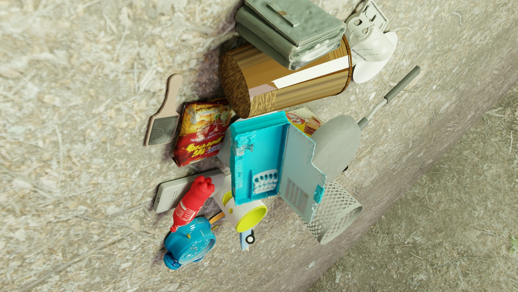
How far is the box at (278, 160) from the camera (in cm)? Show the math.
Edges: (233, 123), (310, 222)
True size across the line of sight ~ 21.7 cm
Size in pixels = sqrt((310 - 233)**2 + (222 - 123)**2) = 125 px
Focal length ~ 370 px
Depth = focal length * true size / size in pixels = 370 * 21.7 / 125 = 64.2 cm
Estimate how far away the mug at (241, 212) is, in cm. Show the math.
Edges: (219, 189), (258, 222)
True size across the line of sight ~ 11.4 cm
Size in pixels = sqrt((258 - 219)**2 + (222 - 189)**2) = 51 px
Depth = focal length * true size / size in pixels = 370 * 11.4 / 51 = 82.7 cm
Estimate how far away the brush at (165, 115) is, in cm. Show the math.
Edges: (176, 73), (157, 145)
True size across the line of sight ~ 11.3 cm
Size in pixels = sqrt((176 - 157)**2 + (145 - 73)**2) = 74 px
Depth = focal length * true size / size in pixels = 370 * 11.3 / 74 = 56.5 cm
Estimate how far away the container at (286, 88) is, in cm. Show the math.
Edges: (222, 87), (351, 55)
True size across the line of sight ~ 20.5 cm
Size in pixels = sqrt((351 - 222)**2 + (87 - 55)**2) = 133 px
Depth = focal length * true size / size in pixels = 370 * 20.5 / 133 = 57.0 cm
